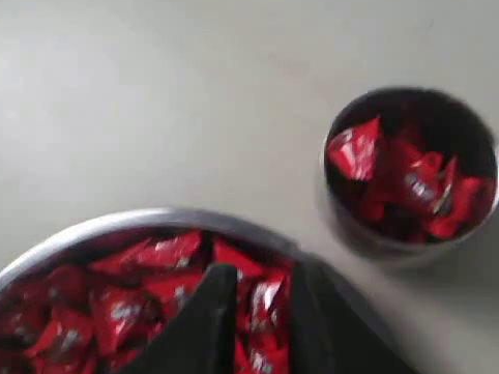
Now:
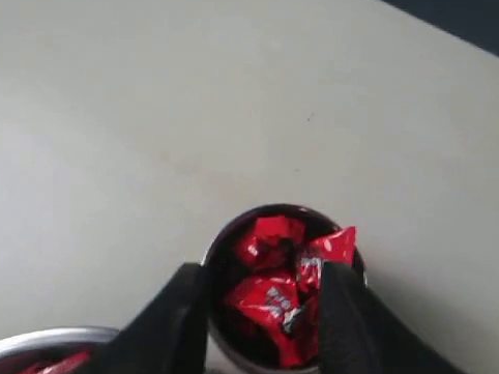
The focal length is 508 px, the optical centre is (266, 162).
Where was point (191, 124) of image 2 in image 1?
[298, 20]
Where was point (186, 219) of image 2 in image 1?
[290, 118]
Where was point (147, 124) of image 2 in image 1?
[253, 18]
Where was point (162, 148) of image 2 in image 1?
[267, 44]
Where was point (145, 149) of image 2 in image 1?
[250, 44]
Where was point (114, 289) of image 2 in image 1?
[216, 180]
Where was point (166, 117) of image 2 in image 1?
[272, 11]
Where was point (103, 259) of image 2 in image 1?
[206, 150]
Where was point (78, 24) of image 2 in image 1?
out of view
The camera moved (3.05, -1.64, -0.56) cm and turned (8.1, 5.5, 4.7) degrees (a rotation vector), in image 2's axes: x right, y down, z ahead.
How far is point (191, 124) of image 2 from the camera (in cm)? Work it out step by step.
Match in image 1: (298, 20)
Lens distortion: small
Corrected for the turn = (298, 20) rotated by (-8.1, -5.5, -4.7) degrees = (240, 95)
Parallax in x = 240 − 191 = 49 px
Pixels from centre = 240 − 266 = -26 px
Depth = (focal length × move right − pixels from centre × move ahead) / parallax = (508 × 3.05 − (-26) × (-0.56)) / 49 = (1549.4 − 14.56) / 49 = 1534.84 / 49 = 31.3 cm
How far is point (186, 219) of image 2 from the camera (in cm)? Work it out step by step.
Match in image 1: (290, 118)
Lens distortion: small
Corrected for the turn = (290, 118) rotated by (-8.1, -5.5, -4.7) degrees = (240, 190)
Parallax in x = 240 − 186 = 54 px
Pixels from centre = 240 − 266 = -26 px
Depth = (focal length × move right − pixels from centre × move ahead) / parallax = (508 × 3.05 − (-26) × (-0.56)) / 54 = (1549.4 − 14.56) / 54 = 1534.84 / 54 = 28.4 cm
